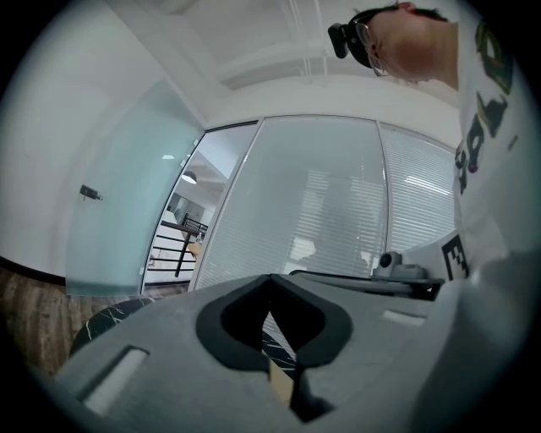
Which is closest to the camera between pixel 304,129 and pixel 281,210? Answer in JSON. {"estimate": "pixel 281,210"}
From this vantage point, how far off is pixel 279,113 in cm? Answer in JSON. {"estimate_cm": 108.2}
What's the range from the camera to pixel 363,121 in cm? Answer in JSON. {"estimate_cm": 80.3}
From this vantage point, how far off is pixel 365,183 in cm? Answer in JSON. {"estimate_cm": 67.0}
